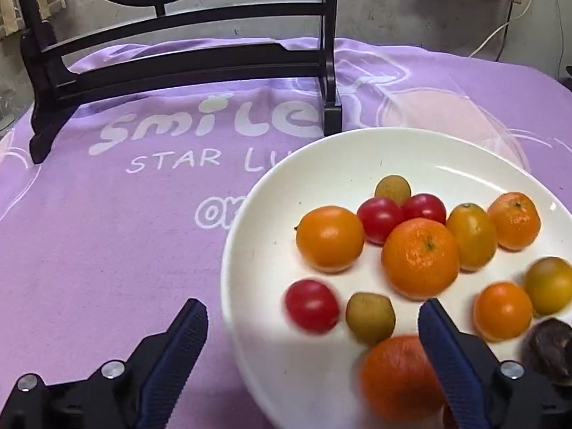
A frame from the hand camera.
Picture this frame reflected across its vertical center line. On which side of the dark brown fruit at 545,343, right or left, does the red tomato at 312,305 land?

right

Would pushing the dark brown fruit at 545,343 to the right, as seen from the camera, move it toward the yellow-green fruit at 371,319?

no

